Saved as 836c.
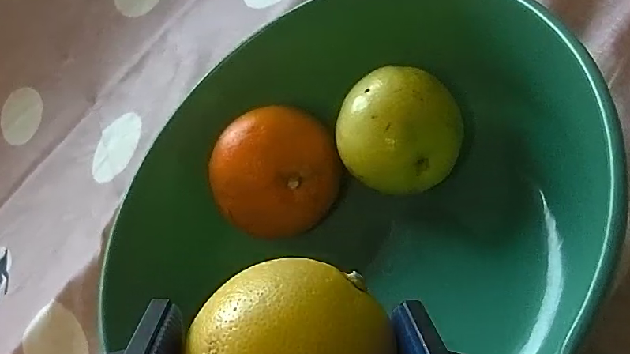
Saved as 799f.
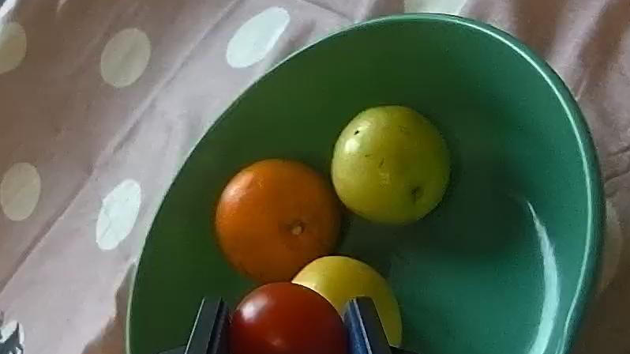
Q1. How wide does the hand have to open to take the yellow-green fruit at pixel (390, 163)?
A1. 5.4 cm

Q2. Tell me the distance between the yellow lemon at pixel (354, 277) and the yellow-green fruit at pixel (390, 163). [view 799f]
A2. 4.9 cm

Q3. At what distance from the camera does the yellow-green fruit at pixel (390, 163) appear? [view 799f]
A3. 19.9 cm

